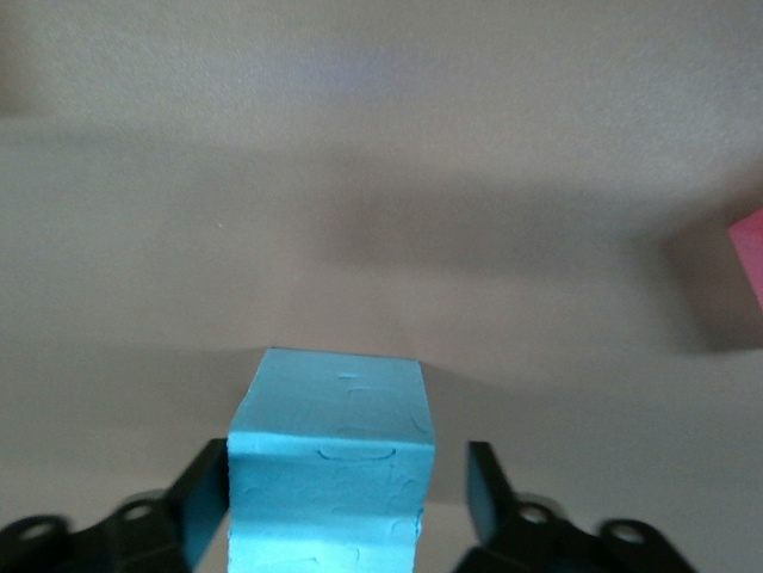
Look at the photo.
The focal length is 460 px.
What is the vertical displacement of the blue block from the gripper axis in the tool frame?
20 mm up
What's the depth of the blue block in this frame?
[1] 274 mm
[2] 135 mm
[2]
